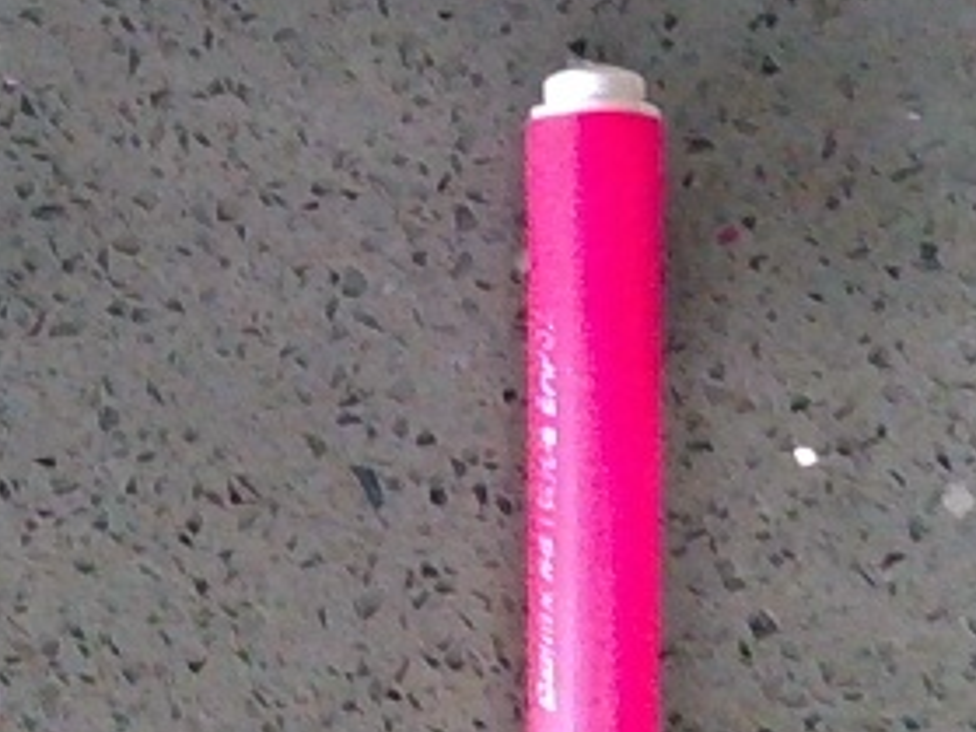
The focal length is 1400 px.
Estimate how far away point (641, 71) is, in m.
0.168
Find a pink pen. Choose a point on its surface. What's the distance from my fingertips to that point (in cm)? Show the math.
Where the fingertips would meet: at (531, 624), depth ≈ 10.0 cm
Pink pen: at (596, 134), depth ≈ 15.5 cm
Forward = object depth - fingertip depth = 15.5 - 10.0 = 5.5 cm
Right of the fingertips ≈ 1.2 cm
Down from the fingertips ≈ -4.2 cm
Distance = √(forward² + right² + down²) = √(5.5² + 1.2² + (-4.2)²) = 7.0 cm
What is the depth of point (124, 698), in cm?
17.1
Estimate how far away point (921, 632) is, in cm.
16.5
